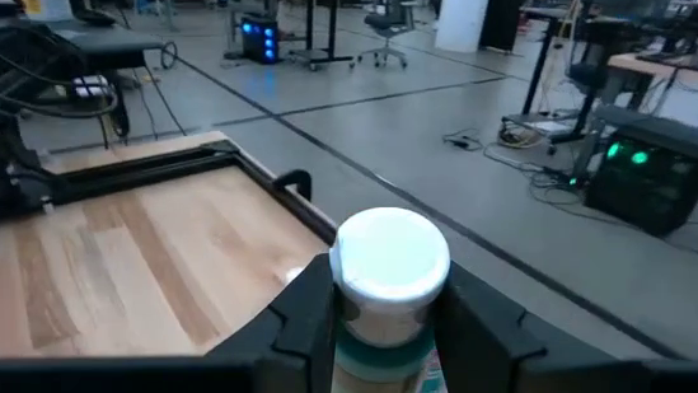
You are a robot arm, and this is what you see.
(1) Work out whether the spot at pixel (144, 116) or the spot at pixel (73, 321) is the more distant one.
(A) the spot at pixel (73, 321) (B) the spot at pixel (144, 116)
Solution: (B)
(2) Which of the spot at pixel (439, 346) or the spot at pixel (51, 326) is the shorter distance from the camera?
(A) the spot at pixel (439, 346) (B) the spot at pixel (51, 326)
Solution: (A)
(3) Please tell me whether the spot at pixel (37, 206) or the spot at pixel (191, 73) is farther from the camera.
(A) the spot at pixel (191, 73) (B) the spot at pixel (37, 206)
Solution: (A)
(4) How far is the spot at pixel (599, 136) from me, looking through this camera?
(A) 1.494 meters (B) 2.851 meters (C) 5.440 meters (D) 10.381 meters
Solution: (B)
